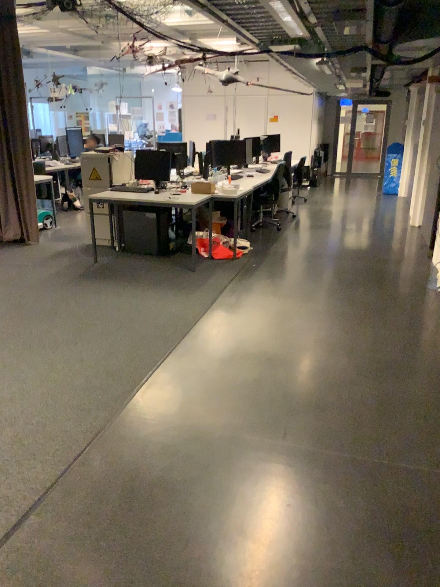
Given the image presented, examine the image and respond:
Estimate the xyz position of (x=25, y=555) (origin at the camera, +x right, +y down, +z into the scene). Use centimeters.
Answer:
(-70, 96, 175)

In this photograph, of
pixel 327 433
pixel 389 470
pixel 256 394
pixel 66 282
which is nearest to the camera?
pixel 389 470

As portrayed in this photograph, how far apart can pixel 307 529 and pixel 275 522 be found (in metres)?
0.12

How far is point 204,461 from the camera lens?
225 centimetres

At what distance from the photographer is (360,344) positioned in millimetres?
3436

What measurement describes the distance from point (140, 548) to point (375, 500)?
969 mm

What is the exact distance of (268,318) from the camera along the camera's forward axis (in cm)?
389

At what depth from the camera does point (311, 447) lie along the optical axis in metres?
2.34

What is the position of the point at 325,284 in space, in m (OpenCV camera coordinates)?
(1.03, -0.03, 4.70)

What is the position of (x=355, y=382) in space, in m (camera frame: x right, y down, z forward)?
(0.82, 0.57, 2.92)

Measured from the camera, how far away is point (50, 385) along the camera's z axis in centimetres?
287

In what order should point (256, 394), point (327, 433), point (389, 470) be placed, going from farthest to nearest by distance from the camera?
point (256, 394), point (327, 433), point (389, 470)

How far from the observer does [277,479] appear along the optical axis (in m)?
2.12

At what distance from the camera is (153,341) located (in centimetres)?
345

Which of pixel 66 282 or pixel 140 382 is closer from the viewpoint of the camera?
pixel 140 382

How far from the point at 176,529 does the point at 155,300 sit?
8.37 feet

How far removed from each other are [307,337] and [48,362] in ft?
5.90

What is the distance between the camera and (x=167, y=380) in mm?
2934

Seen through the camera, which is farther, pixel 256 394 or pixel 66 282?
pixel 66 282

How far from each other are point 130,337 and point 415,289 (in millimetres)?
2652

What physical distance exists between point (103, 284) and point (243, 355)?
193cm

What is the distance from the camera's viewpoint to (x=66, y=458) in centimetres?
224

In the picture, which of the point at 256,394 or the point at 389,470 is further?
the point at 256,394
